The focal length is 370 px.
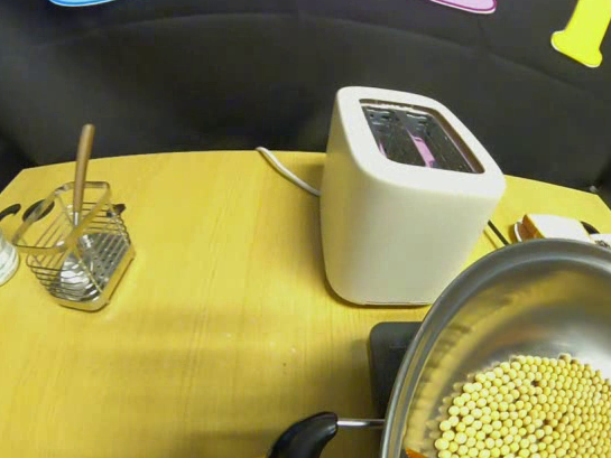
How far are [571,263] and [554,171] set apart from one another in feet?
2.315

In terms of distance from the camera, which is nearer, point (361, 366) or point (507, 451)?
point (507, 451)

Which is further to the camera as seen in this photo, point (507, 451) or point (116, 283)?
point (116, 283)

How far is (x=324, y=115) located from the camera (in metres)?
0.629

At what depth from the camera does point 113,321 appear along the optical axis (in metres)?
0.307

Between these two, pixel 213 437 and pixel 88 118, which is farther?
pixel 88 118

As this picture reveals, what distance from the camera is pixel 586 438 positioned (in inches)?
5.46

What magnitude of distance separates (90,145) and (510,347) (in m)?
0.415

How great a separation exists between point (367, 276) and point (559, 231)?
1.004ft

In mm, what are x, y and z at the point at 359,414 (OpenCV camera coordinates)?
(42, 168, 249)

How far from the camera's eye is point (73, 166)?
0.550 m

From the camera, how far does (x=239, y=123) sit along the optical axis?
0.626 meters

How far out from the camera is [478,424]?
0.155 m

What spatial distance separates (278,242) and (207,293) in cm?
10.5

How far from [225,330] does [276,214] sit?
7.23 inches

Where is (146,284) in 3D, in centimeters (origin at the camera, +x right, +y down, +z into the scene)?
(-16.8, 6.0, 34.7)

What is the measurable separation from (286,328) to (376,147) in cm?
19.5

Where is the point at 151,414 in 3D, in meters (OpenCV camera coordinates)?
(-0.131, 0.165, 0.238)

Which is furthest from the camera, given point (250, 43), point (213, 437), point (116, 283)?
point (250, 43)

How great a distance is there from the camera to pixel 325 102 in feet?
2.008

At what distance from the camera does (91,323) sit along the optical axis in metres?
0.303

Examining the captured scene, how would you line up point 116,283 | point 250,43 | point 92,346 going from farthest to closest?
point 250,43 > point 116,283 > point 92,346

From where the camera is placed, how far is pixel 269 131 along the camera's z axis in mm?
643
